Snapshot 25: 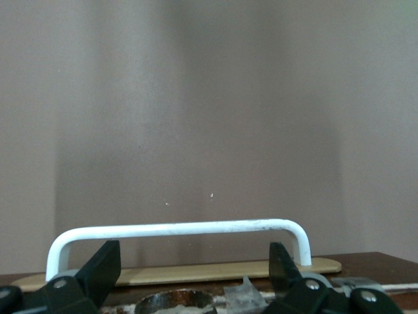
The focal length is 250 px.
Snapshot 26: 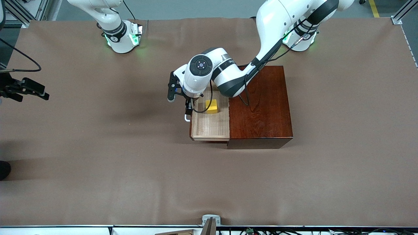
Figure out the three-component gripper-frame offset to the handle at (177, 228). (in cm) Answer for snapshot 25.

I'd say 1.3 centimeters left, 1.4 centimeters up and 0.9 centimeters forward.

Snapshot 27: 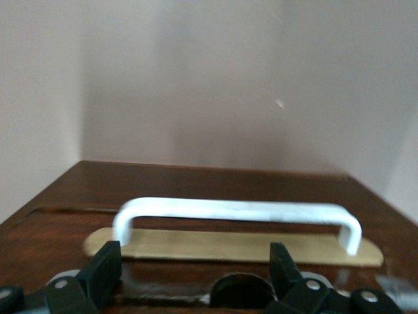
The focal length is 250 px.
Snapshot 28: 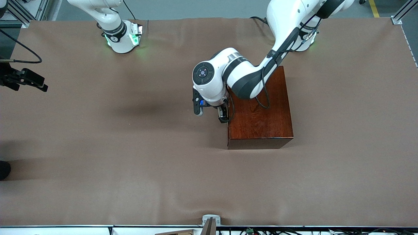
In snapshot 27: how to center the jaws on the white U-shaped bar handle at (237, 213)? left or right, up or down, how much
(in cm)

Shift it 2.8 centimeters right and 2.8 centimeters up.

